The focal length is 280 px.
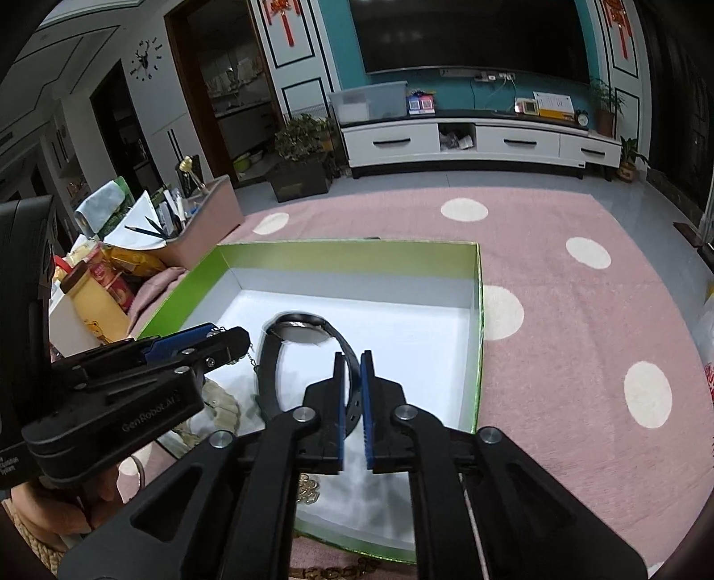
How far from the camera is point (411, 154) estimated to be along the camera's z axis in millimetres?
1548

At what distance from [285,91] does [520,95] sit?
171.2 cm

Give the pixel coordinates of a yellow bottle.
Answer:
(96, 304)

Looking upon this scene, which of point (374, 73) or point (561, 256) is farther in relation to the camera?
point (374, 73)

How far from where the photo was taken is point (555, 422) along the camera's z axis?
141 mm

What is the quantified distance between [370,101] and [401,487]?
1.788m

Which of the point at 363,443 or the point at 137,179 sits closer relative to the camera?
the point at 363,443

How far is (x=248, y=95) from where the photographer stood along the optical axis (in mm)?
3037

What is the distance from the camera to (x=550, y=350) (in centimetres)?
18.5

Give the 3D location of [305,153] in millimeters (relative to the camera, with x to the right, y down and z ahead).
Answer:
(-333, -952, 1737)

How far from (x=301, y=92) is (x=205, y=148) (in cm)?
111.7

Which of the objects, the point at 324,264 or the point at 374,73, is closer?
the point at 324,264

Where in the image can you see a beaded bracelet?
(335, 573)

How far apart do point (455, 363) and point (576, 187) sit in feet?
6.049

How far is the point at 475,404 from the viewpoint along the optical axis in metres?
0.110

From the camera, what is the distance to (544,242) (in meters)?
0.286

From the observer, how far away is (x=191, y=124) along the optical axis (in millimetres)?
1878

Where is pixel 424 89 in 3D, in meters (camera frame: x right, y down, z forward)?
(0.482, -1.370, 1.468)

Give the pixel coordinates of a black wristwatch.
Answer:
(304, 333)

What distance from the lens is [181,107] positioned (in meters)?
1.754
